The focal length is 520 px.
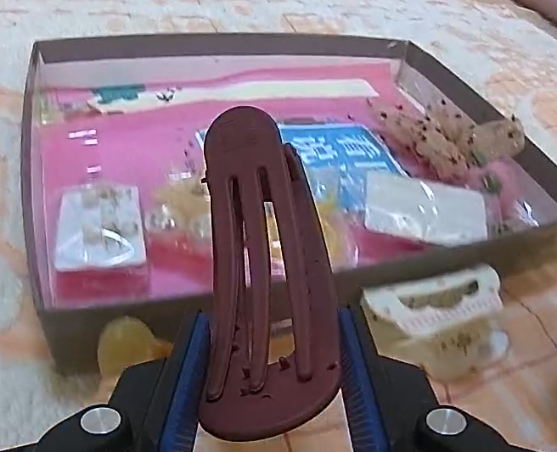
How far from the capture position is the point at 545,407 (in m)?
0.204

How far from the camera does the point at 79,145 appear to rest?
287 mm

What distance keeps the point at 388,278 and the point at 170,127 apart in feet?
0.565

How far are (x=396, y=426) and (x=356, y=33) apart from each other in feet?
1.537

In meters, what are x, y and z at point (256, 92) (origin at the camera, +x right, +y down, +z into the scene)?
(-0.016, -0.097, 0.369)

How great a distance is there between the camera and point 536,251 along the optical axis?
0.869ft

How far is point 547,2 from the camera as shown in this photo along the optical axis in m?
0.788

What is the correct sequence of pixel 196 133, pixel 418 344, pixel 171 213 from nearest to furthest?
1. pixel 418 344
2. pixel 171 213
3. pixel 196 133

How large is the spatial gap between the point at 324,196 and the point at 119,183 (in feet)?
0.356

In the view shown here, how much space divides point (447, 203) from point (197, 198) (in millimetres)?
134

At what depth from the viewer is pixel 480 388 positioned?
0.689ft

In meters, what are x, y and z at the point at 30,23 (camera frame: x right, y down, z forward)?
(-0.222, -0.179, 0.404)

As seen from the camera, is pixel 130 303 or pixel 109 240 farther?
pixel 109 240

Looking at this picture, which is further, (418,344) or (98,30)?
(98,30)

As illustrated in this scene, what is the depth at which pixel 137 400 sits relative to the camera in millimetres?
86

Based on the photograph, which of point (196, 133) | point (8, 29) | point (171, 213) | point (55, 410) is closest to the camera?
point (55, 410)

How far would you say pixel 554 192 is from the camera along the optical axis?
0.304 m

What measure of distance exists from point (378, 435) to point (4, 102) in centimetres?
32.3

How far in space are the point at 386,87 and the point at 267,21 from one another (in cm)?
14.2

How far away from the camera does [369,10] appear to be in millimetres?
577

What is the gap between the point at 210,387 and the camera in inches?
4.24

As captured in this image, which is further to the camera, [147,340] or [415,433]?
[147,340]

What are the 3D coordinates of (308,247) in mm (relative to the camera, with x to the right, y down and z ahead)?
(8, 5, 131)
